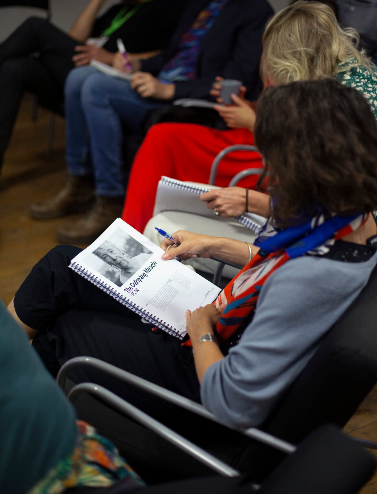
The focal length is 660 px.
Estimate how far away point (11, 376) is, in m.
0.99
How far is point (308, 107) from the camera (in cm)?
113.4
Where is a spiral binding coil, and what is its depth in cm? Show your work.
Pixel: (124, 300)
Endpoints: (70, 264), (182, 338)
Size in the image = sqrt((182 - 70)^2 + (338 - 264)^2) = 134 px
True size: about 27.6 cm
Depth = focal length * true size / size in the image = 660 * 27.6 / 134 = 135.9 cm
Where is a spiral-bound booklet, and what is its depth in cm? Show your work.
Pixel: (143, 277)
Endpoints: (90, 246), (195, 308)
Size in the image = sqrt((195 - 90)^2 + (308 - 246)^2) = 122 px
True size: about 25.6 cm
Depth = focal length * true size / size in the image = 660 * 25.6 / 122 = 138.5 cm
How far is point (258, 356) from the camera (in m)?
1.13
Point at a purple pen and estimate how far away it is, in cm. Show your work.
Pixel: (123, 53)
Endpoints: (118, 38), (130, 69)
Size in the image = sqrt((130 - 118)^2 + (69 - 38)^2) = 33 px
True size: about 12.4 cm
Depth = focal length * true size / size in the image = 660 * 12.4 / 33 = 248.0 cm
